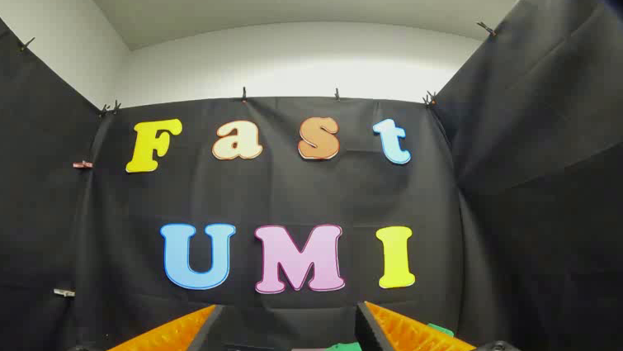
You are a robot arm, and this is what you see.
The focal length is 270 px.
Find the distance between the surface at (71,270) and the camera. Use metres. Return JSON. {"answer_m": 0.73}
Which one is more distant from the lens: the surface at (266,108) or the surface at (519,182)? Return JSON. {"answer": "surface at (266,108)"}
depth of the surface at (100,70)
Use metres. Return JSON. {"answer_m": 1.46}
Give me the depth of the surface at (212,78). Use metres. Return JSON. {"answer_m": 1.58}
I'd like the distance from the camera to the surface at (342,7). Use metres. Return JSON. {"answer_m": 1.79}
what is distance of the surface at (315,11) to the camera
Use metres. Return JSON. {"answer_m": 1.83}
